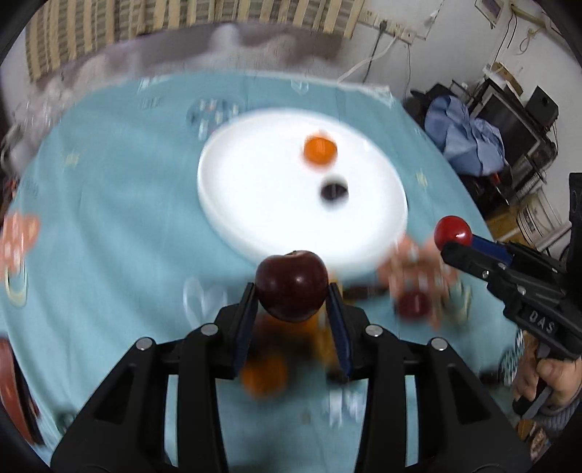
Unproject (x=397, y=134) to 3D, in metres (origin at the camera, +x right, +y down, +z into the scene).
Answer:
(0.221, -0.202, 0.396)

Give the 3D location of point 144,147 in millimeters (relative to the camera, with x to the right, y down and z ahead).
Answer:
(-211, -120, 255)

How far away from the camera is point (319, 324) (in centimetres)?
18.1

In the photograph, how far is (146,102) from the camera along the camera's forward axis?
312mm

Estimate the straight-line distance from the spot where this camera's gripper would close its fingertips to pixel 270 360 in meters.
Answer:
0.066

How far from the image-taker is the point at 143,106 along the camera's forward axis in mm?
303

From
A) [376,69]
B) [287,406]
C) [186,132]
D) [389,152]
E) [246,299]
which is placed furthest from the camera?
[376,69]

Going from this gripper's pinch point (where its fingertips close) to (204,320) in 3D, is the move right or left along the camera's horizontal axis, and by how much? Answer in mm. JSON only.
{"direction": "left", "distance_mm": 76}

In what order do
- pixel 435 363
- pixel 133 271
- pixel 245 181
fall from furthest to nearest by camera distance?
pixel 245 181, pixel 133 271, pixel 435 363

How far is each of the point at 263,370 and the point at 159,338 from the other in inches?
3.88

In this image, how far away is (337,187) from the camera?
0.249 m

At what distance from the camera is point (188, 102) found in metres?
0.320

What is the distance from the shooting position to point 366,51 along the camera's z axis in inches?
30.15

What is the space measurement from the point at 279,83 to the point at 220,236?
1.280ft

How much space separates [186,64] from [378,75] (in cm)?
92.6

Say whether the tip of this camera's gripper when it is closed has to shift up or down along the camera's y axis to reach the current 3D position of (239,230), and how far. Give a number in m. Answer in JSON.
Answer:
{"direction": "up", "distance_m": 0.036}

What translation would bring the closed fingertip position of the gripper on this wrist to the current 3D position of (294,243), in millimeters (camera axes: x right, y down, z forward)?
(4, -23, 99)

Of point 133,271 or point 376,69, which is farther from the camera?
point 376,69

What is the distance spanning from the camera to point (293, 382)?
16.3 centimetres

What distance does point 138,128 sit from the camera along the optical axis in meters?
0.271

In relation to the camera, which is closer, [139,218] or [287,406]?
[287,406]

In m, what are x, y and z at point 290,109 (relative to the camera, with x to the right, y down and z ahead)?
(-0.002, -0.217, 0.357)

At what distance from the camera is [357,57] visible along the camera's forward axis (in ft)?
2.624

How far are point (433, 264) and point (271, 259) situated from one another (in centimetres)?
24.7

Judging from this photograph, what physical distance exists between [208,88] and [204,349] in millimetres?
455

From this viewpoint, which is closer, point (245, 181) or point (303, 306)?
point (303, 306)

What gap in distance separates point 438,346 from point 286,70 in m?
1.099
